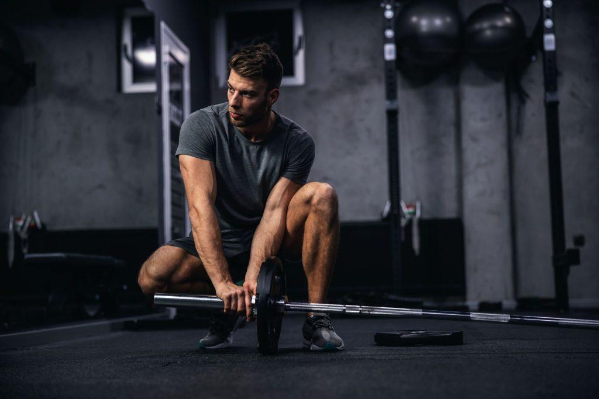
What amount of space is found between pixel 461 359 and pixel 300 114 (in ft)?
12.7

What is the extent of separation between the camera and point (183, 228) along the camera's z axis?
14.5 feet

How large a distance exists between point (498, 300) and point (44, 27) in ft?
13.7

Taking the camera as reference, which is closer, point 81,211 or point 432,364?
point 432,364

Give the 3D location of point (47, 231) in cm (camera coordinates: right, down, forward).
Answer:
(-202, 25, 512)

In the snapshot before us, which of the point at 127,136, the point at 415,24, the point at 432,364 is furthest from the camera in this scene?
the point at 127,136

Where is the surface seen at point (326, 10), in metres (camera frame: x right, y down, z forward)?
(0.23, -1.60, 5.39)

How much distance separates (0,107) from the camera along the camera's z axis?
5.15 m

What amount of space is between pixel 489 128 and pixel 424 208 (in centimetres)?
81

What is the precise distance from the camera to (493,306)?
4.68 metres

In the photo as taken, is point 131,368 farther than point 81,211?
No

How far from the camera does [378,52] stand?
5.32 metres

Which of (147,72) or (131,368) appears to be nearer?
(131,368)

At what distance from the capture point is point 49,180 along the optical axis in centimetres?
523

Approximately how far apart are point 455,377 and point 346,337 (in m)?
1.19

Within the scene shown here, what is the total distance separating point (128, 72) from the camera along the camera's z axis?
17.6ft

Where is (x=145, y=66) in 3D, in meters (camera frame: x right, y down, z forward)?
(-1.28, -1.11, 5.33)

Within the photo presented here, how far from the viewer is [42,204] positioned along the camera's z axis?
17.1 feet

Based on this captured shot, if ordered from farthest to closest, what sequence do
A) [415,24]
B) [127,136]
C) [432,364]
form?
[127,136]
[415,24]
[432,364]

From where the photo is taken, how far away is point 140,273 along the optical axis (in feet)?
6.79

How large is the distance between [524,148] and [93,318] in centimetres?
354

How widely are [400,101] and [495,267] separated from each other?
1.54 meters

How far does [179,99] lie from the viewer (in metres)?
4.38
